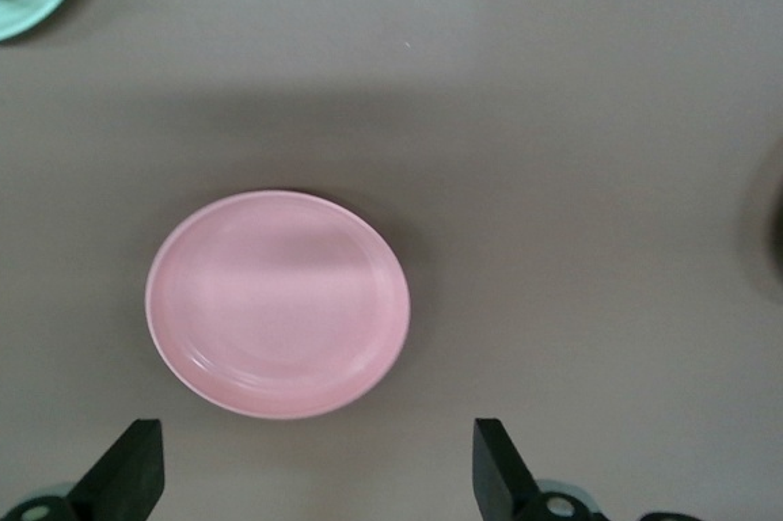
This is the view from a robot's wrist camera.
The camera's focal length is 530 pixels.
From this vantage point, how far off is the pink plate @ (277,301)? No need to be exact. approximately 0.42 m
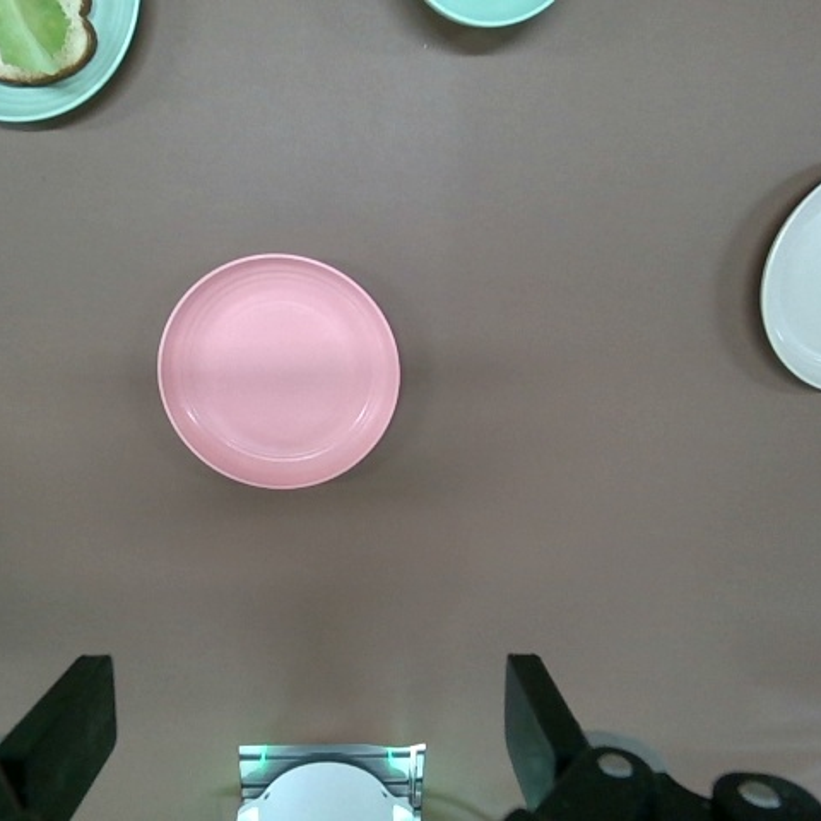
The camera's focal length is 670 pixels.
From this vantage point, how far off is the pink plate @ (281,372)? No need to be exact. approximately 0.57 m
